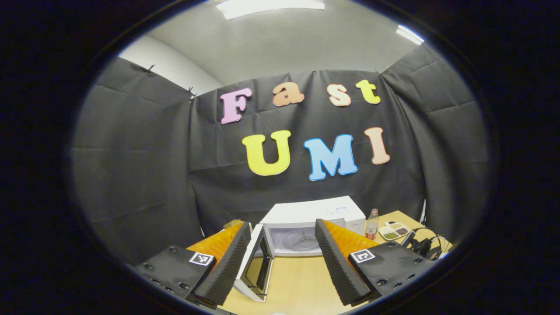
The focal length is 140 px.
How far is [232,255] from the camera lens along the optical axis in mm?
77

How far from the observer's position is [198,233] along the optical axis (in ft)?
2.752

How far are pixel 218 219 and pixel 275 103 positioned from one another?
3.860 feet

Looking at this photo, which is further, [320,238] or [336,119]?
[336,119]

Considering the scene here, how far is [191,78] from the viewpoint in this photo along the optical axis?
1.676 metres

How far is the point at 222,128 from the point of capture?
42.78 inches

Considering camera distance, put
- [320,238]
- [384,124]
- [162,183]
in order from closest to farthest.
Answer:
1. [320,238]
2. [162,183]
3. [384,124]

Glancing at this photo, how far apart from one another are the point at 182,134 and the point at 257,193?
2.759 ft

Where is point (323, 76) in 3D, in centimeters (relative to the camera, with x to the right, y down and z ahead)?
(43.5, -92.0, 109.4)

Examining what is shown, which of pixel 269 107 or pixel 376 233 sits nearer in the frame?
pixel 376 233

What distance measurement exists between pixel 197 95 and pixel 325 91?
1413mm

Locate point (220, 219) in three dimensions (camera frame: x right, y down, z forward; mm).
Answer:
(-465, 537, 945)

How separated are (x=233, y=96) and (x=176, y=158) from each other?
0.826 meters

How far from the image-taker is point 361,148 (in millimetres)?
948

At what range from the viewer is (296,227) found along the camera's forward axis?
508mm

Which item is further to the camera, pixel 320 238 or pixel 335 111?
pixel 335 111

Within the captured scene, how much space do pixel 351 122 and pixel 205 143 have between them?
121.8cm

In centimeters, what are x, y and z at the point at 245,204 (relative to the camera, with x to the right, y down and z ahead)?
(-25.0, 36.8, 95.2)

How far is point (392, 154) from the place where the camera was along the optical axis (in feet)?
2.900

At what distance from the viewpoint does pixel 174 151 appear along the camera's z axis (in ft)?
2.845

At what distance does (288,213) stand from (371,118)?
107.3cm

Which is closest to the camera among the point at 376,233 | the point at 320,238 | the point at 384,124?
the point at 320,238

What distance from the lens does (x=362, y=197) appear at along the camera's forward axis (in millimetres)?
895
